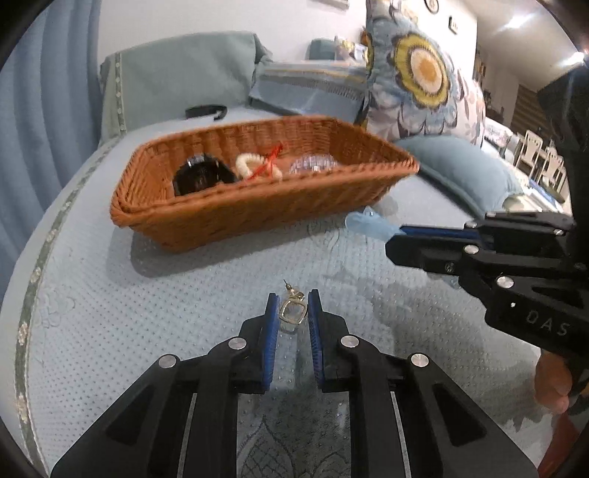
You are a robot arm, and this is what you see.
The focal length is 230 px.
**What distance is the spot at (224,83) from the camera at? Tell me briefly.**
From the viewpoint of this photo, the spot at (224,83) is 85.5 centimeters away.

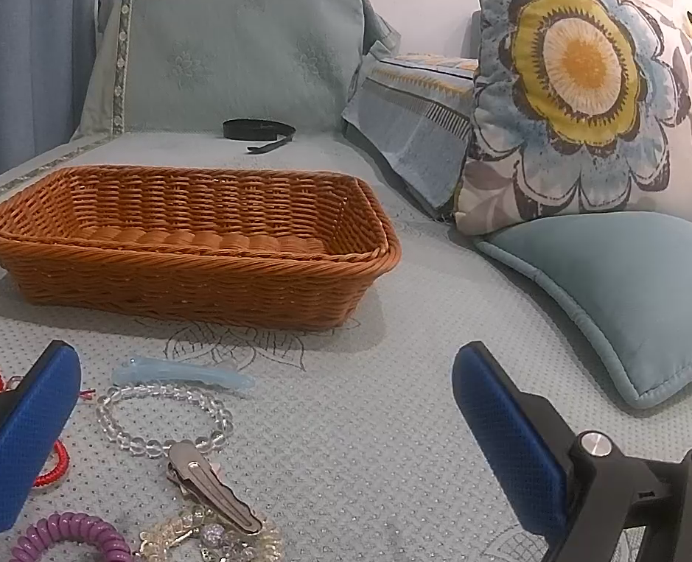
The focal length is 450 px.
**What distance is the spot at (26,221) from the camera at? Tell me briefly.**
From the viewpoint of this photo, the spot at (26,221) is 28.7 centimeters away.

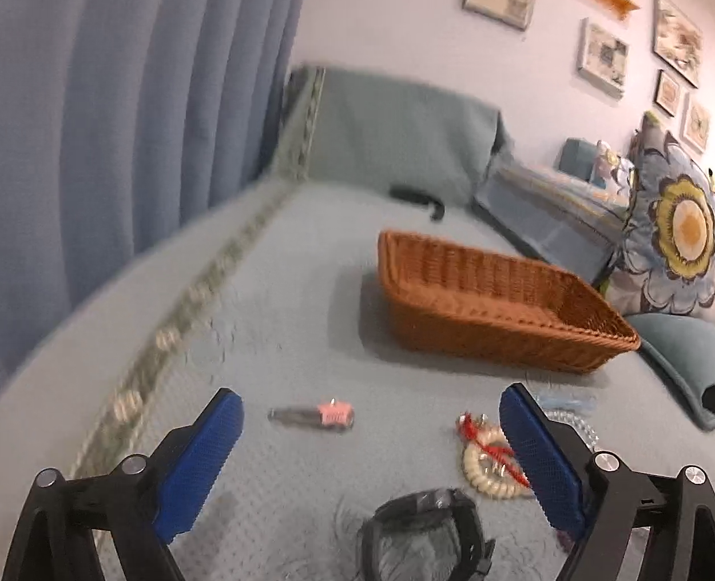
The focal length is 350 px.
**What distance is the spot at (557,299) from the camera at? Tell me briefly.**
From the viewpoint of this photo, the spot at (557,299) is 43.2 centimeters away.

